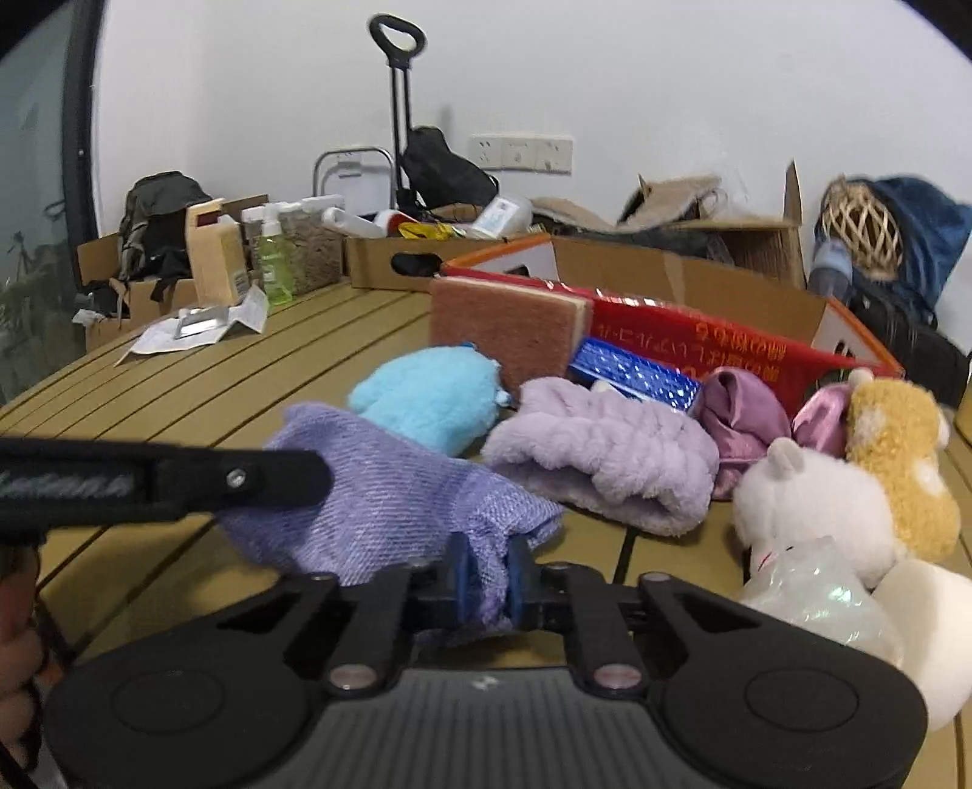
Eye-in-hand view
Q1. How wide do my fingers need to spread to hold the lilac fleece, in inches?
A1. Roughly 2.2 inches

Q2. Tell me the distance between the camera and the lilac fleece. Report lengths in inches.
A2. Roughly 6.9 inches

Q3. what depth is the slatted table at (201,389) at
Report lengths in inches.
A3. Roughly 12.0 inches

Q4. Kindly provide the distance between the lilac fleece at (602,456) and the purple woven cloth at (389,498). Report lengths in inches.
A4. Roughly 3.4 inches

